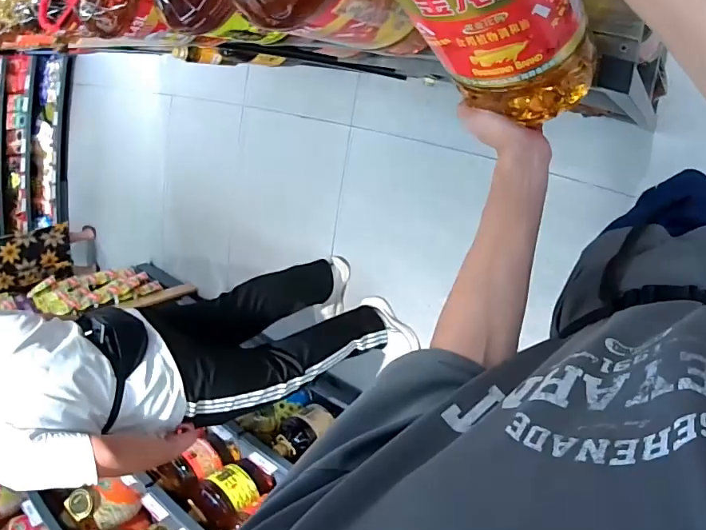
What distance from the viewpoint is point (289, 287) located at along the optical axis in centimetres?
166.9

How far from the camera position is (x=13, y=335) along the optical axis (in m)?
0.895

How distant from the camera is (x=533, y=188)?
1.440 feet

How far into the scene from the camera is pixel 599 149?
1.289m

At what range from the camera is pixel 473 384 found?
358 millimetres

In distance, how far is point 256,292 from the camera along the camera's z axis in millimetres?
1579

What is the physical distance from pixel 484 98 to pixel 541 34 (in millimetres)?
117

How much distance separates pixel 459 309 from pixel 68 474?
0.864 metres

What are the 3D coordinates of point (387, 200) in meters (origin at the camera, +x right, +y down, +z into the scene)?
(0.118, -0.223, 1.691)

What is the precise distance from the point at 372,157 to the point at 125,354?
41.24 inches

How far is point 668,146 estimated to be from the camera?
1.101 metres

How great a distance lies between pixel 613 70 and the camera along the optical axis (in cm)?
45.9

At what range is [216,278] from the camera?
8.456 ft

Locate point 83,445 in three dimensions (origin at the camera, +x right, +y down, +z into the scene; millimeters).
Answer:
(-558, 362, 840)

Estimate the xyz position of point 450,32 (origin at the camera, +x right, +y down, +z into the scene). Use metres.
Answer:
(0.076, -0.192, 0.367)
